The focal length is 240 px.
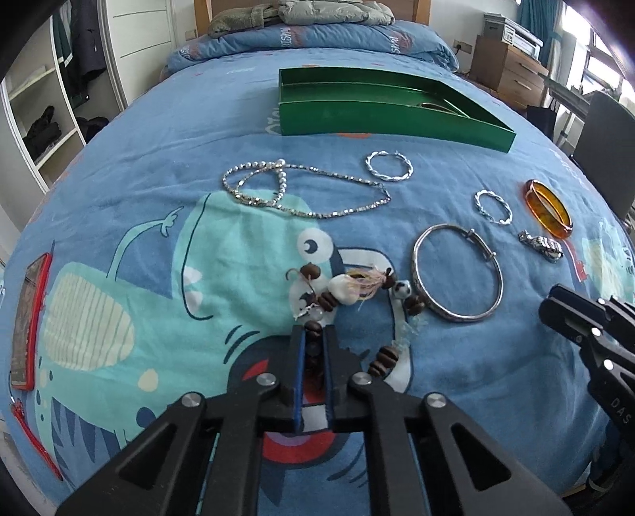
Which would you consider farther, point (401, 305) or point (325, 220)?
point (325, 220)

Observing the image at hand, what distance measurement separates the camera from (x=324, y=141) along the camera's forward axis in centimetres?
20.1

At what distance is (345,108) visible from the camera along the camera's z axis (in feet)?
0.618

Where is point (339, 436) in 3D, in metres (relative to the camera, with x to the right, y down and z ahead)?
(0.012, 0.079, 0.093)

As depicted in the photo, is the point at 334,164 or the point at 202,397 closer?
the point at 202,397

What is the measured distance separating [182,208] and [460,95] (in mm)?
437

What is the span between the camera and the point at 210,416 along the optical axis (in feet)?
0.204

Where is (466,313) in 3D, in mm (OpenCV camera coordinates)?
(89, 27, 121)

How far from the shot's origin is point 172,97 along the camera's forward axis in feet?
1.249

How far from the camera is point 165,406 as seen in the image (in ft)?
0.320

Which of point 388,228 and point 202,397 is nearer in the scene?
point 202,397

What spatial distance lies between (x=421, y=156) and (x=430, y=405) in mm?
206

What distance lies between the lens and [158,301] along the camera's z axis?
0.415ft

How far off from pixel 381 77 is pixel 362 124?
0.235 m

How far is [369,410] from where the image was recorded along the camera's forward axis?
0.066m

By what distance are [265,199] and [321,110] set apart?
0.107 metres

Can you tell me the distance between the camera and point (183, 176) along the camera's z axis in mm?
183
